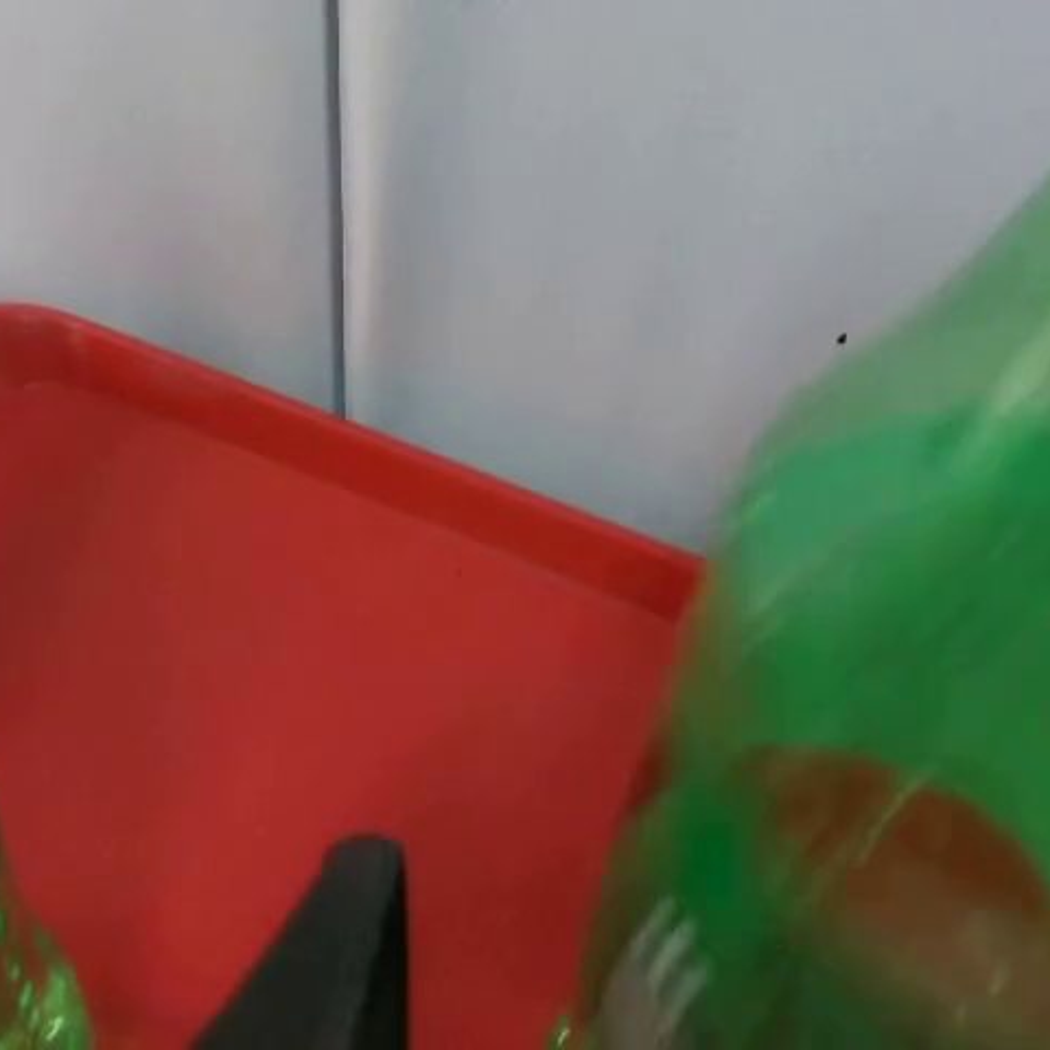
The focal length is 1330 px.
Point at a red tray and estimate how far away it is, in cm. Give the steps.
Position in the image: (239, 633)
Edges: (93, 1007), (282, 399)
Span in the image = sqrt((282 - 93)^2 + (1007 - 399)^2) = 637 px
Physical span: about 14.3 cm
Distance from the camera = focal length * physical span / span in the image = 1330 * 14.3 / 637 = 29.9 cm
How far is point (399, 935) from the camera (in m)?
0.101
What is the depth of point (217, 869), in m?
0.267
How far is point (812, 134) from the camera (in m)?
0.219
